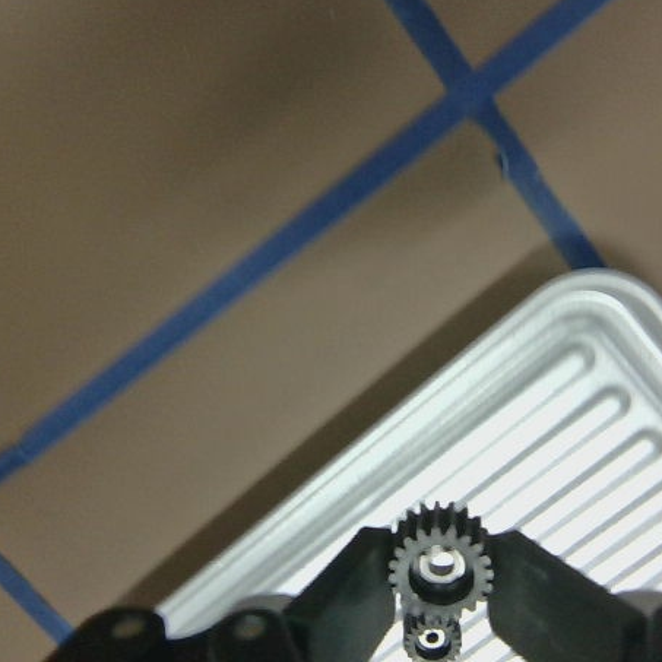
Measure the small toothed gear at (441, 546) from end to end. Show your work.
Physical span ≈ 2.3 cm
Edges: (441, 506), (441, 617)
Span in the image = 617 − 506 = 111 px
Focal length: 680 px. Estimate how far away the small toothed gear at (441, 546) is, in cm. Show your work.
Depth = focal length × physical span ÷ span in the image = 680 × 2.3 ÷ 111 = 14.1 cm
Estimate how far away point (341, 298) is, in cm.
22.8
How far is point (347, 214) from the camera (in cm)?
22.2
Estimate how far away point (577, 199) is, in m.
0.219
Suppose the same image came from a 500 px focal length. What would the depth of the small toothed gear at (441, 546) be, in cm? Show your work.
Depth = focal length × physical span ÷ span in the image = 500 × 2.3 ÷ 111 = 10.4 cm
